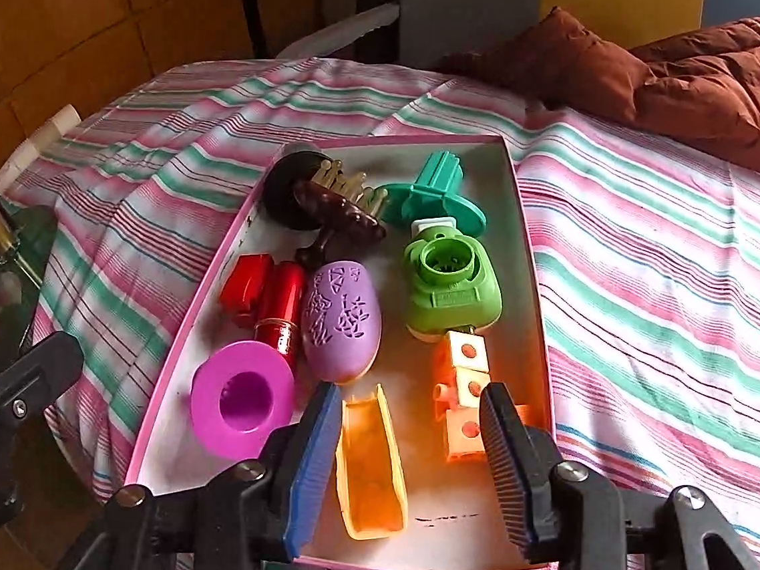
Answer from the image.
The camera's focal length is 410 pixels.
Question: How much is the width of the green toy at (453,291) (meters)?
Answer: 0.04 meters wide.

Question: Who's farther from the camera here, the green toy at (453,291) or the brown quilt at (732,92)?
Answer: The brown quilt is deeper.

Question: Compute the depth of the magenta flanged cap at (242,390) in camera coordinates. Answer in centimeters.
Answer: It's about 18 centimeters away.

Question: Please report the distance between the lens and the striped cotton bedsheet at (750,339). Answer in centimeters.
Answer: It's about 21 centimeters away.

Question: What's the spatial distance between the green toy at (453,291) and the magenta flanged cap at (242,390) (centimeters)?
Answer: It's about 11 centimeters.

